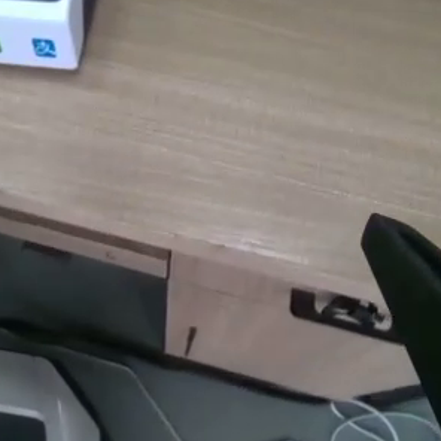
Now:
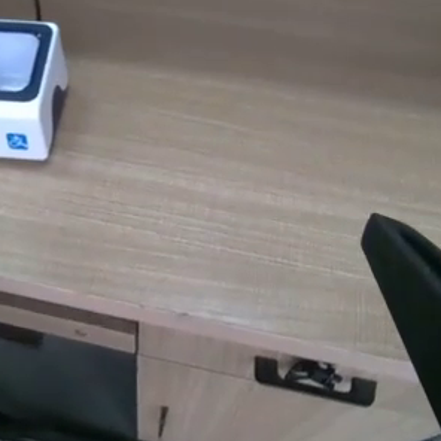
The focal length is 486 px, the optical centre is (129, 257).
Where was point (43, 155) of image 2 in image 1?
[73, 64]
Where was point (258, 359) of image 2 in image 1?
[295, 292]
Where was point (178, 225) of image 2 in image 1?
[219, 148]
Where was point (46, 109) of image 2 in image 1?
[77, 10]
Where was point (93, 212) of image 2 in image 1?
[126, 130]
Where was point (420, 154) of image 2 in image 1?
out of view
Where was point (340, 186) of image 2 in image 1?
[406, 107]
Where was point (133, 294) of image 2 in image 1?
[167, 222]
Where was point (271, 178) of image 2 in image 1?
[328, 94]
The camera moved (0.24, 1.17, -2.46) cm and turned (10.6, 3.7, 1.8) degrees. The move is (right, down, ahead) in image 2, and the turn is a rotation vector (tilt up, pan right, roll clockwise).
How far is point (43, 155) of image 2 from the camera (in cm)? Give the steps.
Match in image 1: (73, 64)
Lens distortion: small
With the camera's turn undone = (73, 64) rotated by (-10.6, -3.7, -1.8) degrees = (40, 163)
Parallax in y = 163 − 155 = 8 px, too small to triangulate
Depth ≈ 44.3 cm
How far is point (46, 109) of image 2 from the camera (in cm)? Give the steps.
Match in image 1: (77, 10)
Lens distortion: small
With the camera's turn undone = (77, 10) rotated by (-10.6, -3.7, -1.8) degrees = (44, 115)
Parallax in y = 115 − 109 = 6 px, too small to triangulate
Depth ≈ 43.3 cm
